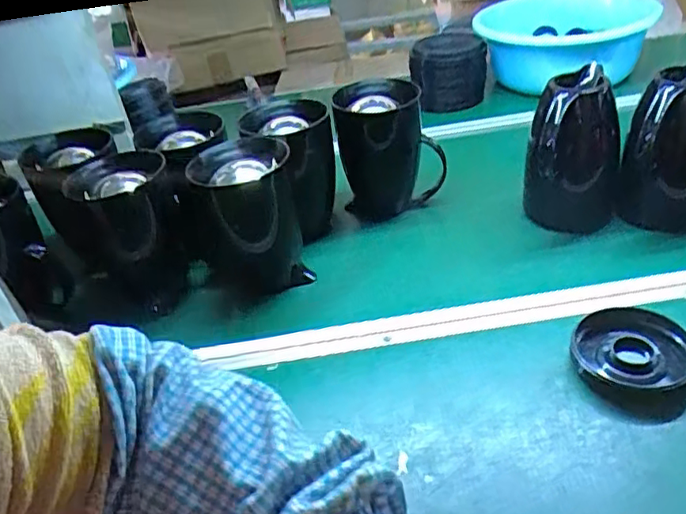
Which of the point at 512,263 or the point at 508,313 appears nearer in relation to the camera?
the point at 508,313

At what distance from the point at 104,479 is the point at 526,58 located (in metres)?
1.282

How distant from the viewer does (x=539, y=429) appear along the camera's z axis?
1.978 ft

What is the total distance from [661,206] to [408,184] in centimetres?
38.3

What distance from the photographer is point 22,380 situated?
0.865ft

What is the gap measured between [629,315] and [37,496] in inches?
24.28

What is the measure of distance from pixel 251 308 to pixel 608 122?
56.0 centimetres

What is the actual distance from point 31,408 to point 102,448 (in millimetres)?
40

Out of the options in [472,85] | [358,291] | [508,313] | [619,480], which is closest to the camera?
[619,480]

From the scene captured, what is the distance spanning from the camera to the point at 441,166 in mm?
953

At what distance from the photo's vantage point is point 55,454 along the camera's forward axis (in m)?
0.262

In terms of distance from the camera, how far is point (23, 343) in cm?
28.9

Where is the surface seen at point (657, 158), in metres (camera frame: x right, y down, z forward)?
(0.424, -0.133, 0.814)

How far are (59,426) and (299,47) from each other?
1.902m

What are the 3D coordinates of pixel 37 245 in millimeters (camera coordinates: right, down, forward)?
(-391, -15, 793)

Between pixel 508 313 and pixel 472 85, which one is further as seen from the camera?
pixel 472 85

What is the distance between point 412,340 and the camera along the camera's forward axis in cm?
72.8

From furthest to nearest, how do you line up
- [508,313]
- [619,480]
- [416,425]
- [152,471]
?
[508,313] → [416,425] → [619,480] → [152,471]

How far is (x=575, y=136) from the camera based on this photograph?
832 millimetres

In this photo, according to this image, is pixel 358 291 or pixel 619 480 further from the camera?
pixel 358 291

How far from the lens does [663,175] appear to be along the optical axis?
2.711ft

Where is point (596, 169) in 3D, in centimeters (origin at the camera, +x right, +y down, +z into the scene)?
(36.0, -12.4, 85.5)

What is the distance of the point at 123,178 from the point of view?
2.599 feet
